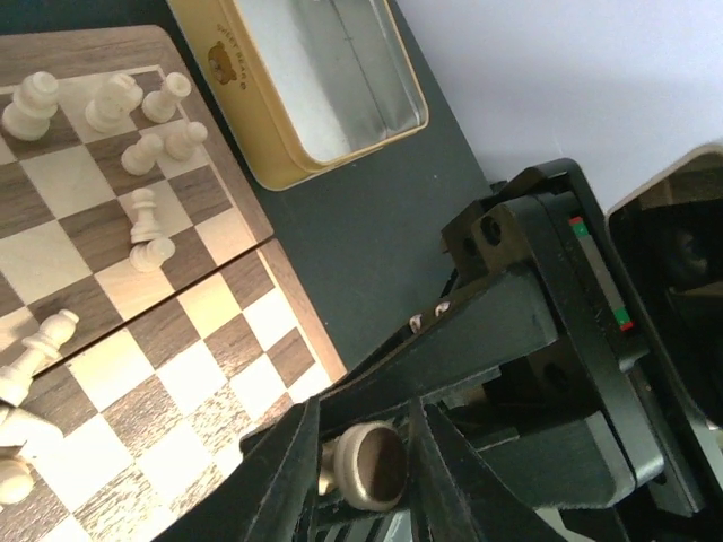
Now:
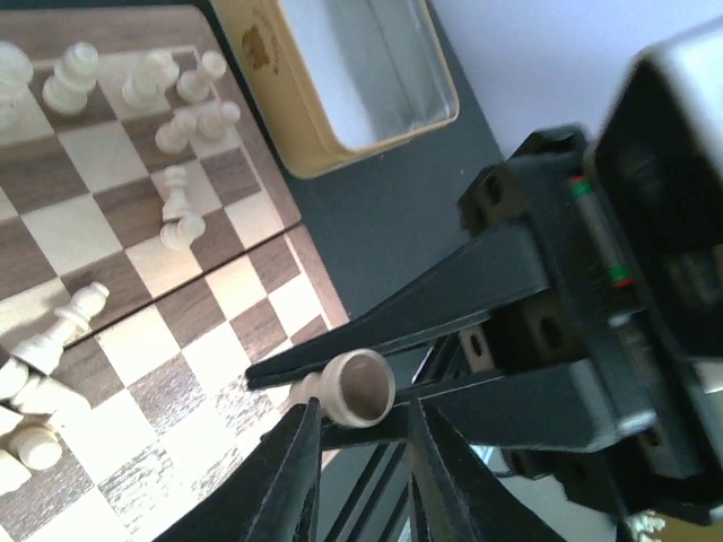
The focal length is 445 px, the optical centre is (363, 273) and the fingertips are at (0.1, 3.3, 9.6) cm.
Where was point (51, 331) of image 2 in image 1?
[19, 362]
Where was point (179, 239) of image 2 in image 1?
[149, 261]
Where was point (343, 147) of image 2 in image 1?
[314, 160]
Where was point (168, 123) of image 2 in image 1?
[134, 145]
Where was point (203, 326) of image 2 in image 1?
[177, 346]
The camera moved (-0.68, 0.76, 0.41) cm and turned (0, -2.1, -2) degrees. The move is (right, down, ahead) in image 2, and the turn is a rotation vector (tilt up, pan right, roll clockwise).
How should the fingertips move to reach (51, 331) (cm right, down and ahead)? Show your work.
In image 1: (19, 362)
Lens distortion: small
Corrected for the turn = (19, 362) rotated by (0, 2.1, 2) degrees = (42, 348)
Shift in y = 348 - 331 = 17 px
Pixels from centre = 348 - 273 = 75 px
Depth = (focal length * move down - pixels from centre * move ahead) / shift = (445 * 0.76 - 75 * 0.41) / 17 = (338.2 - 30.75) / 17 = 307.45 / 17 = 18.1 cm
Right of the camera ≈ -12.9 cm
Down from the camera ≈ 2.4 cm
Offset = (right, down, depth) - fingertips = (-12.9, 2.4, 18.1) - (0.1, 3.3, 9.6) = (-13.0, -0.9, 8.5) cm
Is that point where the fingertips would close? no
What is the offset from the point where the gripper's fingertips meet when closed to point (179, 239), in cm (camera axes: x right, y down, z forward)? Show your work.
In image 1: (149, 261)
Lens distortion: small
Corrected for the turn = (149, 261) rotated by (0, 2.1, 2) degrees = (169, 254)
Shift in y = 254 - 239 = 15 px
Pixels from centre = 254 - 273 = -19 px
Depth = (focal length * move down - pixels from centre * move ahead) / shift = (445 * 0.76 - (-19) * 0.41) / 15 = (338.2 - (-7.79)) / 15 = 345.99 / 15 = 23.1 cm
Right of the camera ≈ -9.7 cm
Down from the camera ≈ -1.8 cm
Offset = (right, down, depth) - fingertips = (-9.7, -1.8, 23.1) - (0.1, 3.3, 9.6) = (-9.8, -5.1, 13.5) cm
Is that point where the fingertips would close? no
